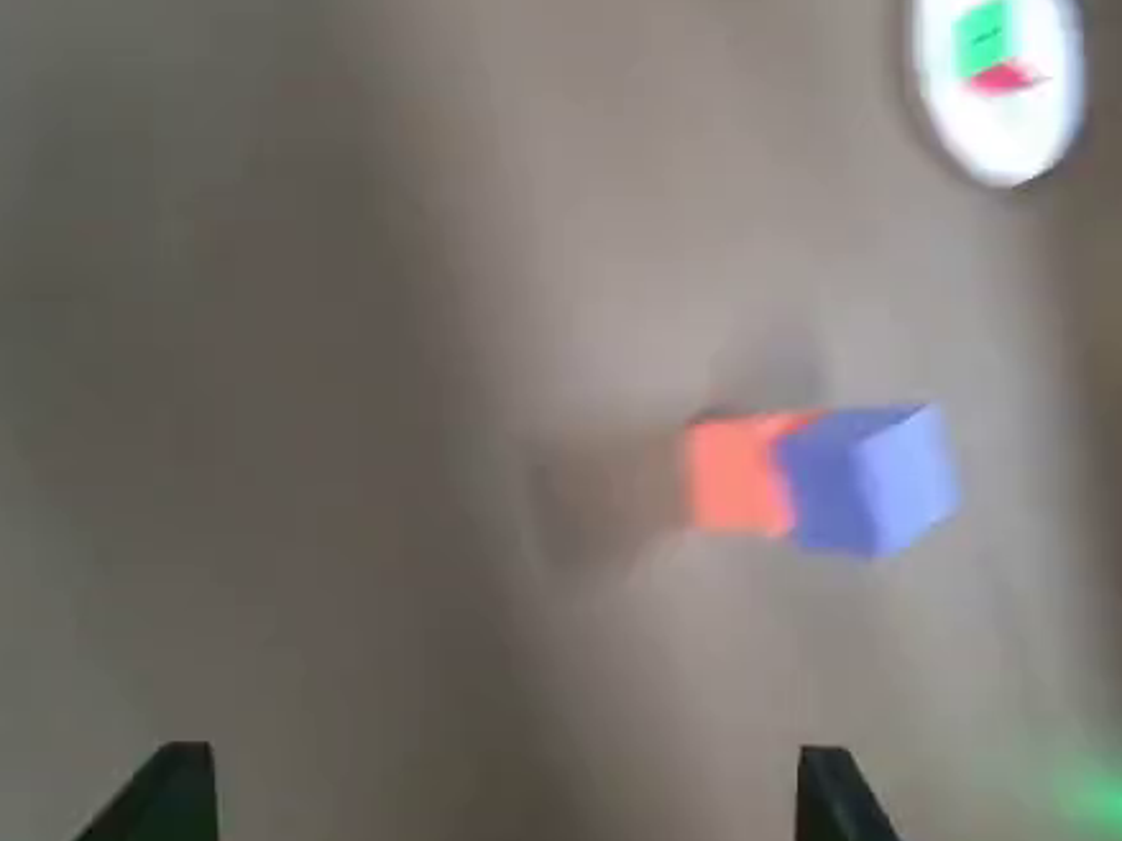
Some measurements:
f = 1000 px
How much is the width of the purple block at (872,481)? A rough figure will do. 9 centimetres
What is the Euclidean distance between the orange block at (734,481) and the purple block at (872,481)? A rough figure will do. 9 centimetres
